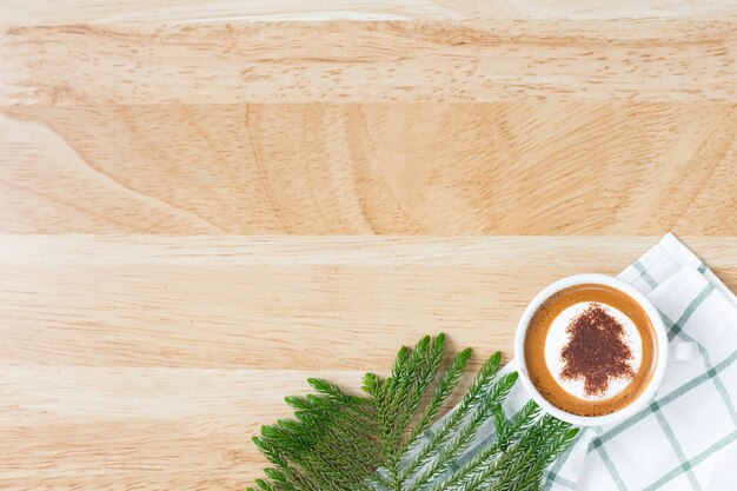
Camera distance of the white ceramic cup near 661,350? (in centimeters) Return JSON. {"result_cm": 66.0}
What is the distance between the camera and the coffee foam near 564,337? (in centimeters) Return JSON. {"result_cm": 67.4}
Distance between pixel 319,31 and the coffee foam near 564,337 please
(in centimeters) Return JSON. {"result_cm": 22.8}
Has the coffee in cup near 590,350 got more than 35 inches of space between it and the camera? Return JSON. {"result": false}
